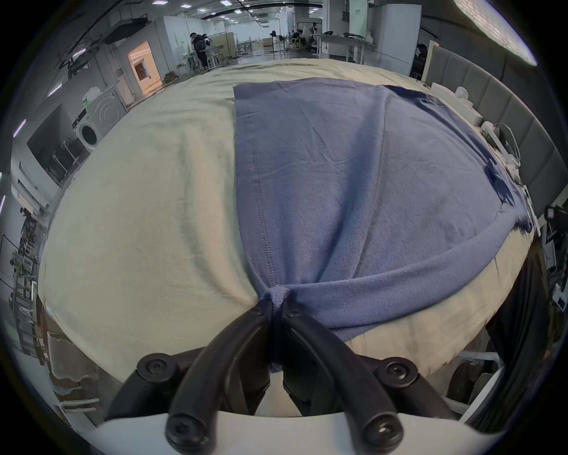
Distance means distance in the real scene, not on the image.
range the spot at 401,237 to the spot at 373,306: 64mm.
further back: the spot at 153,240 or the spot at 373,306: The spot at 153,240.
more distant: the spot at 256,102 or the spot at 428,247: The spot at 256,102.
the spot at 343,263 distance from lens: 112mm.
